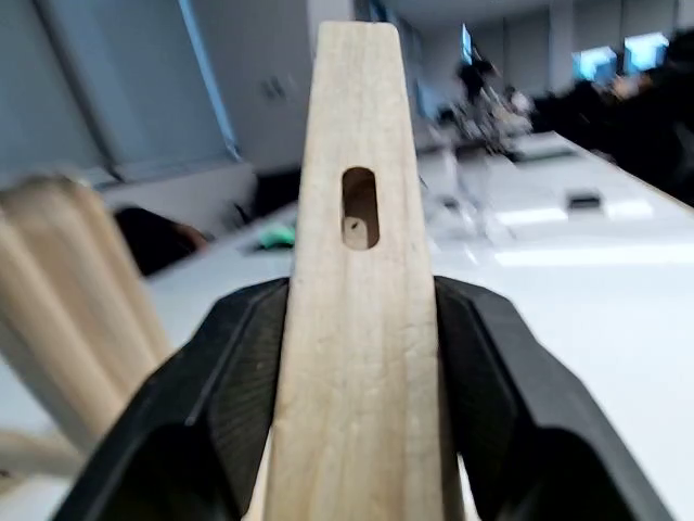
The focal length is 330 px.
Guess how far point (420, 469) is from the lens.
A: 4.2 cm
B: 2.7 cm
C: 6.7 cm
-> C
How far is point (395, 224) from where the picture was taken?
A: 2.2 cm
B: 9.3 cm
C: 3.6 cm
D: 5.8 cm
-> B
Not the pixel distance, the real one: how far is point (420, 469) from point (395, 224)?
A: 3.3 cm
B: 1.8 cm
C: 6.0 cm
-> C
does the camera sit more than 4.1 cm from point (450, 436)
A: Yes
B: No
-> A
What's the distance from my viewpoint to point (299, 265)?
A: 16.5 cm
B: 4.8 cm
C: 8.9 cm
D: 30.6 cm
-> C
